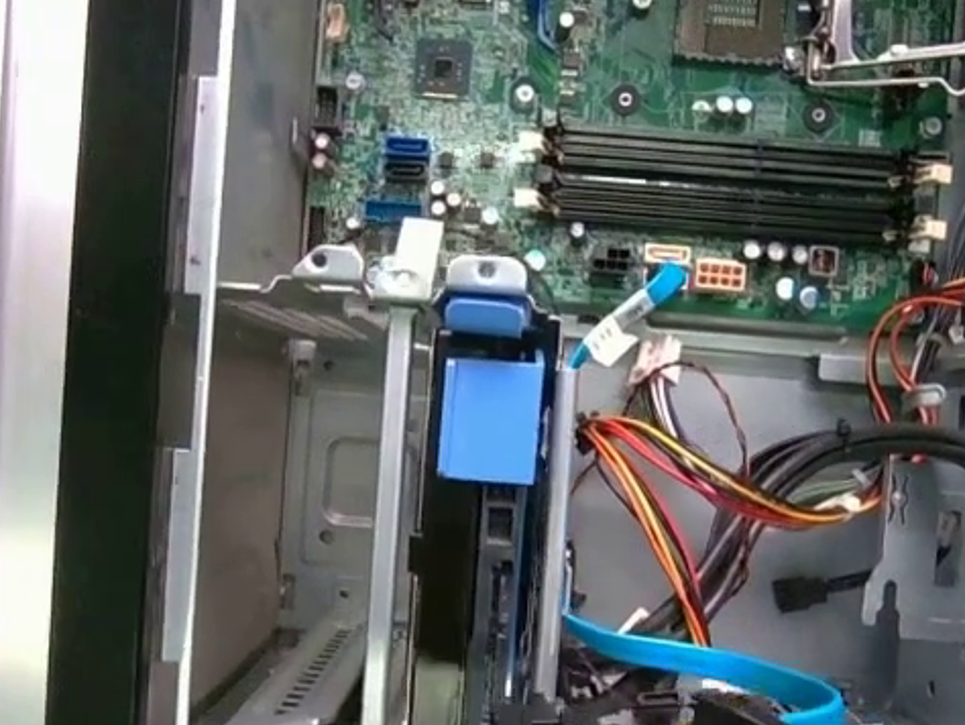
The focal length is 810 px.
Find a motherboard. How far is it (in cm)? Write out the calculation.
Position in the image: (591, 98)
Endpoints: (313, 122), (944, 132)
Size in the image = sqrt((944 - 313)^2 + (132 - 122)^2) = 631 px
Actual size ≈ 24.2 cm
Distance = focal length * actual size / size in the image = 810 * 24.2 / 631 = 31.1 cm
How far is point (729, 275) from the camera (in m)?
0.301
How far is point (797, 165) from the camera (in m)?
0.305
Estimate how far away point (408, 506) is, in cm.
18.2
